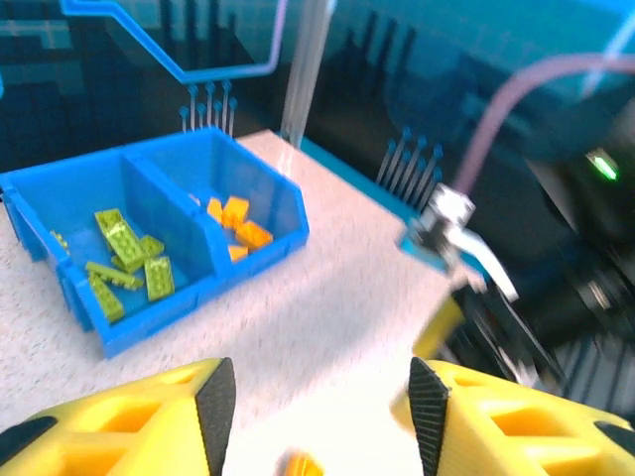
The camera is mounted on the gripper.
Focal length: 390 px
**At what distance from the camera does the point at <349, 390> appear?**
46.2 cm.

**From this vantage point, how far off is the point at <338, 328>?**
Looks like 52.6 cm.

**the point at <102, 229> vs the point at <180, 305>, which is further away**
The point at <102, 229> lies farther out.

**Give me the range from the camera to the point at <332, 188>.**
Estimated at 78.2 cm.

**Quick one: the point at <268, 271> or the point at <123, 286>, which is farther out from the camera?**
The point at <268, 271> is further away.

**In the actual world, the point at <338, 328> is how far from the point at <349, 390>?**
8.8 cm

